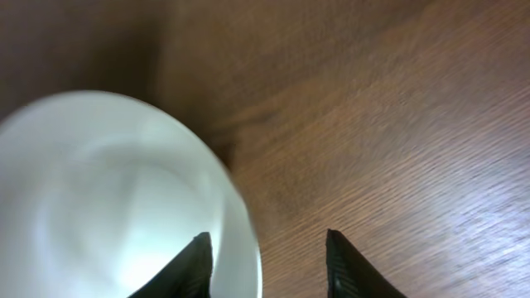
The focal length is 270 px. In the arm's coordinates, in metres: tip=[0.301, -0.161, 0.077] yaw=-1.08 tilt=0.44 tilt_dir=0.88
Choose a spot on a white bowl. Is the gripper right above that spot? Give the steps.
White bowl: pixel (117, 186)
Going straight down, the gripper lands at: (285, 197)
Offset right in the picture ≈ -0.121 m
Offset up in the picture ≈ 0.005 m
Picture right, in the arm's axes = (cos(yaw), sin(yaw)) = (cos(-1.08), sin(-1.08)) = (0.471, -0.882)
Picture up, in the arm's axes = (-sin(yaw), cos(yaw)) = (0.882, 0.471)
Move = offset right · picture right + offset up · picture up = -0.121 · (0.471, -0.882) + 0.005 · (0.882, 0.471) = (-0.053, 0.109) m
New position = tip + move = (0.301, -0.161) + (-0.053, 0.109) = (0.248, -0.052) m
Distance to move = √((-0.053)² + 0.109²) = 0.121 m
Lined up (within 0.02 m)? 0.121 ≥ 0.02, so no
